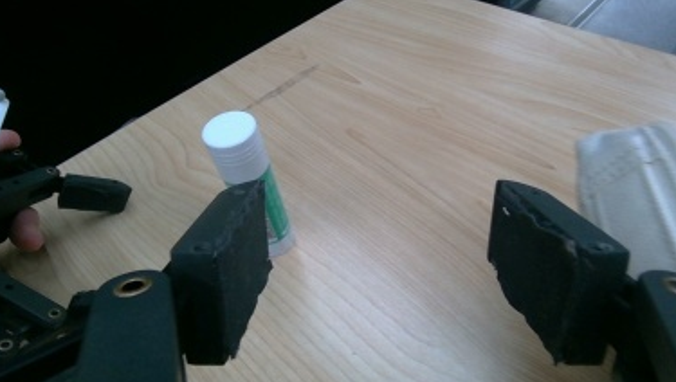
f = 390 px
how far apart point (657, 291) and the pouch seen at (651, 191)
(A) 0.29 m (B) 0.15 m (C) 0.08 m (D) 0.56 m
(C)

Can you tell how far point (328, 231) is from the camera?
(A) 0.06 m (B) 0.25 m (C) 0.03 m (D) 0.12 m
(B)

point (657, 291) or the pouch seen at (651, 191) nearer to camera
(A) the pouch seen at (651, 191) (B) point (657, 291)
(B)

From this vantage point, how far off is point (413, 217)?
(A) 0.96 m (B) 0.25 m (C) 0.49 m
(B)

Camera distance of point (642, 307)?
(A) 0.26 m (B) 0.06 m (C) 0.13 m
(B)

